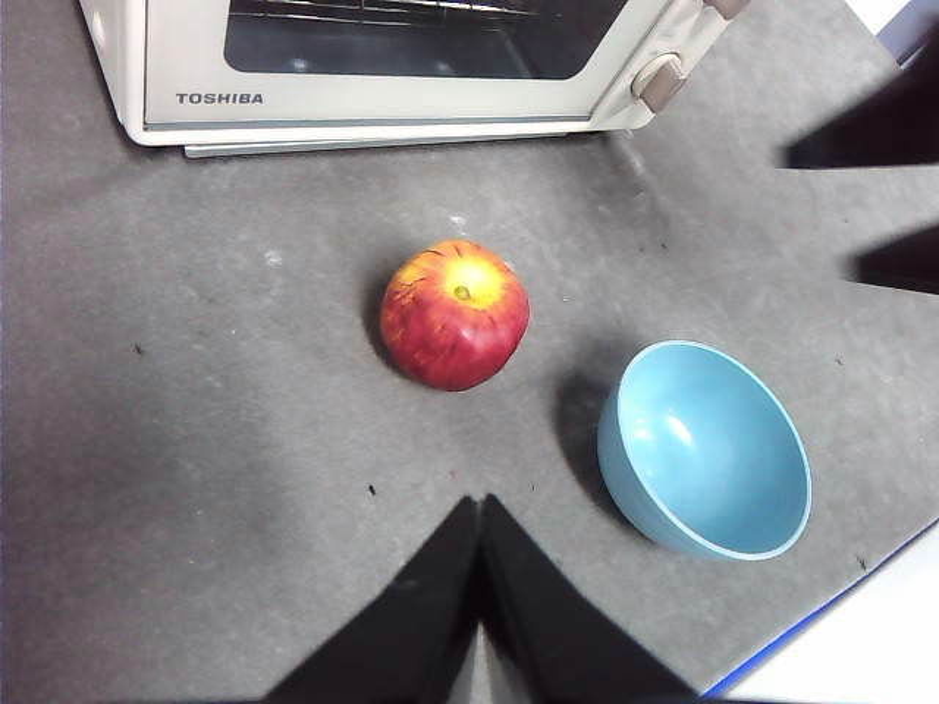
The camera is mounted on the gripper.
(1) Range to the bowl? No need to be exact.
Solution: 404 millimetres
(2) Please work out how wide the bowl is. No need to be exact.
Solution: 120 millimetres
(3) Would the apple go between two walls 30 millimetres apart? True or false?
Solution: False
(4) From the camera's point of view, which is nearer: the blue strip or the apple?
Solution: The apple
